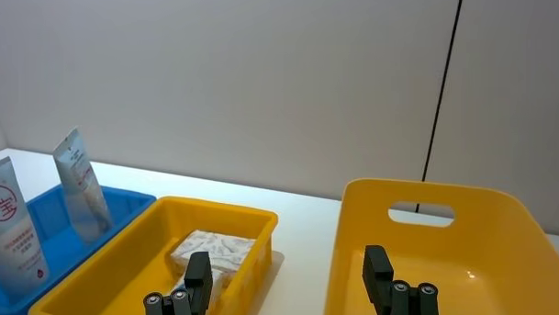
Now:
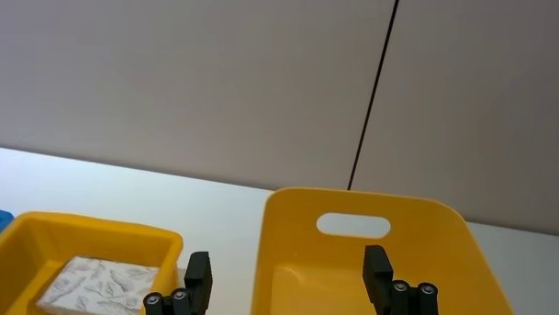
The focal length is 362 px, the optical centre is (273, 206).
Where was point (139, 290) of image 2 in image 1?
[242, 252]
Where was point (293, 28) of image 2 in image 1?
[368, 62]
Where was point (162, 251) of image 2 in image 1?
[260, 226]
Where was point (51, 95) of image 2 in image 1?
[181, 125]
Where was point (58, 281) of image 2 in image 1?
[184, 243]
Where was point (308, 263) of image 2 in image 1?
hidden
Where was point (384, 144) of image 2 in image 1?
[450, 156]
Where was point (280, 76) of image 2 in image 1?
[357, 101]
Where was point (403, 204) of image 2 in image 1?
[465, 193]
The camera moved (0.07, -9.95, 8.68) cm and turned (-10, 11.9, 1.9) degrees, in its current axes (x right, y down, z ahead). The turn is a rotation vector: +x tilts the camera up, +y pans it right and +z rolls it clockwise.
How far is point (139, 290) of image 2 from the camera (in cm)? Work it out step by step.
Same point in image 1: (242, 252)
Lens distortion: small
Without the rotation = (242, 252) rotated by (10, -11.9, -1.9) degrees = (165, 191)
Parallax in y = 191 - 290 = -99 px
Pixels from centre = 191 - 206 = -15 px
Depth = (focal length × move down - pixels from centre × move ahead) / parallax = (362 × (-9.95) - (-15) × 8.68) / (-99) = (-3601.9 - (-130.2)) / (-99) = -3471.7 / (-99) = 35.1 cm
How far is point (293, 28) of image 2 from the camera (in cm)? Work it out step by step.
Same point in image 1: (368, 62)
Lens distortion: small
Without the rotation = (368, 62) rotated by (10, -11.9, -1.9) degrees = (289, -13)
Parallax in y = -13 - 28 = -41 px
Pixels from centre = -13 - 206 = -219 px
Depth = (focal length × move down - pixels from centre × move ahead) / parallax = (362 × (-9.95) - (-219) × 8.68) / (-41) = (-3601.9 - (-1900.92)) / (-41) = -1700.98 / (-41) = 41.5 cm
